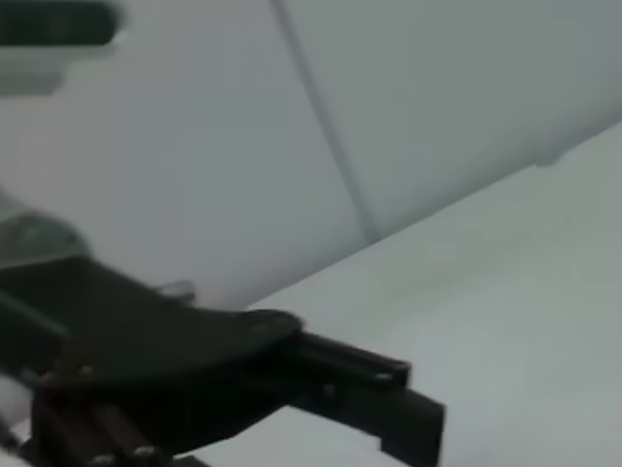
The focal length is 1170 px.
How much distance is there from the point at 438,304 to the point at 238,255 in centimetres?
20.2

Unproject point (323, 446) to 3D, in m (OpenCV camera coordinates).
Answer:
(0.007, 0.112, 0.626)

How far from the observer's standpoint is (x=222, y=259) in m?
0.89

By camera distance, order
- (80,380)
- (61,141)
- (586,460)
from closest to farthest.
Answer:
(80,380)
(586,460)
(61,141)

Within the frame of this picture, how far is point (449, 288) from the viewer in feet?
2.49

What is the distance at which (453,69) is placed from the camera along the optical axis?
916 mm

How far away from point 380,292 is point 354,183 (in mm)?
134

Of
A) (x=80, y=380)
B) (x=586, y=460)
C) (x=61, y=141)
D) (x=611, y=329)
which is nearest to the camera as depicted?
(x=80, y=380)

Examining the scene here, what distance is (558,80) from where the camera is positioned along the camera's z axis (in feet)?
3.11

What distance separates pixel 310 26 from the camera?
0.87m

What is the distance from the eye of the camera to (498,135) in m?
0.94

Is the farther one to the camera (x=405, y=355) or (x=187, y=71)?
(x=187, y=71)

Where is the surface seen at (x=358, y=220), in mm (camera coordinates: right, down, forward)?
(37, -10, 917)

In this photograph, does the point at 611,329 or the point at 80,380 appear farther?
the point at 611,329

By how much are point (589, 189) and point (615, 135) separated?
0.11 meters

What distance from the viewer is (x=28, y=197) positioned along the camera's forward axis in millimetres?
832

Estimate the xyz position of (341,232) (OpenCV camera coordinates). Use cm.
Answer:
(2.3, -0.1, 91.4)

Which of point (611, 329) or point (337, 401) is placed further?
point (611, 329)

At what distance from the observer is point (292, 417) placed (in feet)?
2.21

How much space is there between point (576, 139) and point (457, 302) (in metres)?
0.29

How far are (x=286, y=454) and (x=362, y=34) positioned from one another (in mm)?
373

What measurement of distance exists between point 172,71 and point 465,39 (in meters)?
0.23

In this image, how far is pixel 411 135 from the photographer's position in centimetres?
91.6
